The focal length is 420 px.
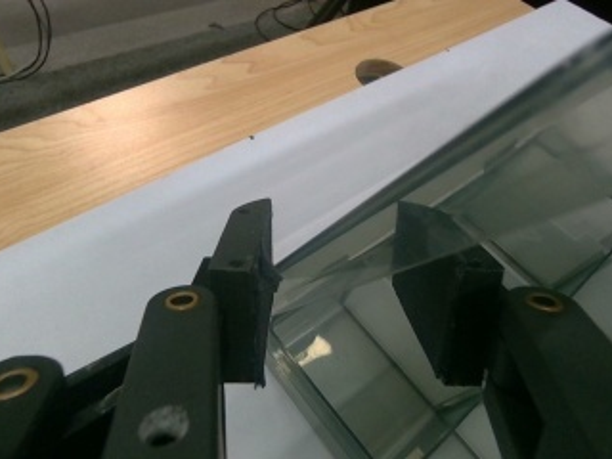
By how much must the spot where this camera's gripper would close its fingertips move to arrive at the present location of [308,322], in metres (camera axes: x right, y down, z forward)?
(-0.005, 0.041, 0.080)

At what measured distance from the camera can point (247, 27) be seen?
154.0 centimetres

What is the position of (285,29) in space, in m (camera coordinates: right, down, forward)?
(-0.077, -0.757, 1.567)

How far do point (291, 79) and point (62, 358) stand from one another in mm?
252

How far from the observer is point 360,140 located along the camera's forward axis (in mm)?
269

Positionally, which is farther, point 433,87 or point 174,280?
point 433,87

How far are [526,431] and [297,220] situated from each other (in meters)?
0.168

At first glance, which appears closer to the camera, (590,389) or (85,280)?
(590,389)

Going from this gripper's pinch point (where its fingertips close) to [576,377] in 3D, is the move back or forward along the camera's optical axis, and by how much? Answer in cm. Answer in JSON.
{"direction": "back", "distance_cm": 5.5}

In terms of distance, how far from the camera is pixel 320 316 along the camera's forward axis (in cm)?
19.5

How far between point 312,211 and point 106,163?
133mm

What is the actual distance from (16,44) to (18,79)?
6.12 inches

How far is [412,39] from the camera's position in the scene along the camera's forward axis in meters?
0.389

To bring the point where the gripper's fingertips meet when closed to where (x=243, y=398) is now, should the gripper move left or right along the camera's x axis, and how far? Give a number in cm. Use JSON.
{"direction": "left", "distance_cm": 3.2}

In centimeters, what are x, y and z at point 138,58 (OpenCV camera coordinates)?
(-55.6, -56.9, 135.7)

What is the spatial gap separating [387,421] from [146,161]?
0.660 ft

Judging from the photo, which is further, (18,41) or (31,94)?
(18,41)

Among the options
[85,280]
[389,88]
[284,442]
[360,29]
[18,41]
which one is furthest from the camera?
[18,41]

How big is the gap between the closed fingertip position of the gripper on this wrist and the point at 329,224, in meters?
0.115

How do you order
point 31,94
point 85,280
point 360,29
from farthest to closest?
point 31,94, point 360,29, point 85,280

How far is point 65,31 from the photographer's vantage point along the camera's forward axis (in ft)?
4.502

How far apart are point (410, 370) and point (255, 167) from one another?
137 millimetres

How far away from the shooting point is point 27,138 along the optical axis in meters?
0.255

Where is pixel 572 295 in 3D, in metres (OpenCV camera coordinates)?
(0.131, 0.032, 0.206)

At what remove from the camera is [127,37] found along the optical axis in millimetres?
1408

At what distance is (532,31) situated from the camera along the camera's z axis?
386 mm

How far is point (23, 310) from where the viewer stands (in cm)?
17.6
